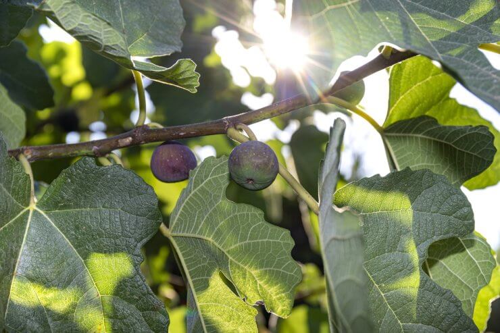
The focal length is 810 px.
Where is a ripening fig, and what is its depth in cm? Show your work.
Location: (253, 165)
Edges: (231, 151), (275, 178)
Size in pixels = sqrt((275 - 231)^2 + (178 - 151)^2) = 52 px
Physical size: about 4.1 cm
Distance from the camera = focal length * physical size / size in pixels = 810 * 4.1 / 52 = 63.9 cm
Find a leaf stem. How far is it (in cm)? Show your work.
Location: (282, 173)
Edges: (229, 127), (319, 208)
Size in pixels = sqrt((319 - 229)^2 + (208 - 127)^2) = 121 px
Physical size: about 9.4 cm
Distance from the camera = focal length * physical size / size in pixels = 810 * 9.4 / 121 = 62.9 cm
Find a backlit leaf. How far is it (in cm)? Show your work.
Location: (438, 104)
Edges: (396, 65), (490, 185)
Size in pixels = sqrt((490 - 396)^2 + (185 - 65)^2) = 152 px
Physical size: about 15.1 cm
Distance from the camera = focal length * physical size / size in pixels = 810 * 15.1 / 152 = 80.5 cm
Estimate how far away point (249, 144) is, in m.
0.641
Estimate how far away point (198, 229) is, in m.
0.695
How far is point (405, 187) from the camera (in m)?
0.665
